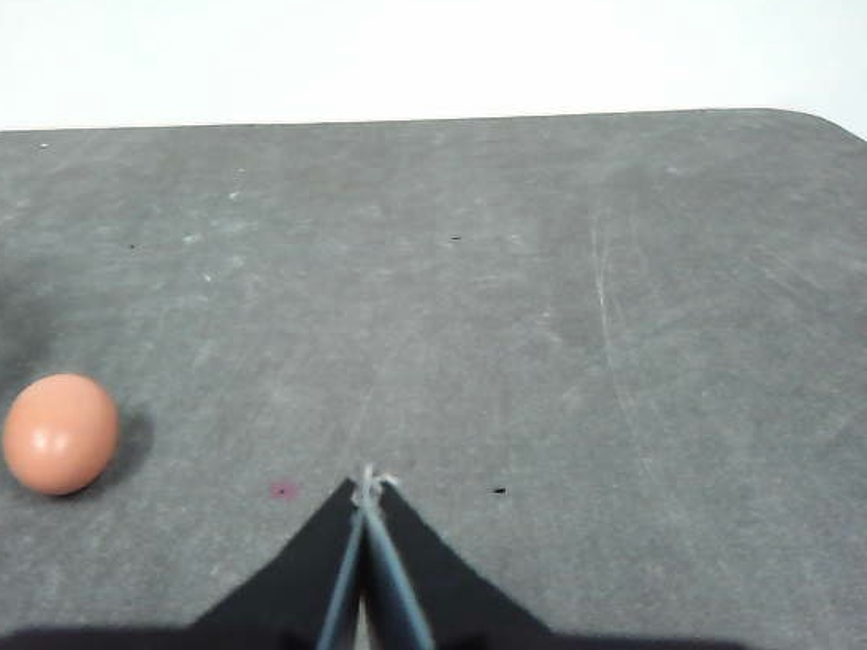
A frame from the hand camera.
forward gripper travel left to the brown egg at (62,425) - 15 centimeters
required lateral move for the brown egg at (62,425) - Left
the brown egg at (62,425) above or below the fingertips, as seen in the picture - Above
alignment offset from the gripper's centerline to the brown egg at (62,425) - Left 12 centimeters; down 5 centimeters
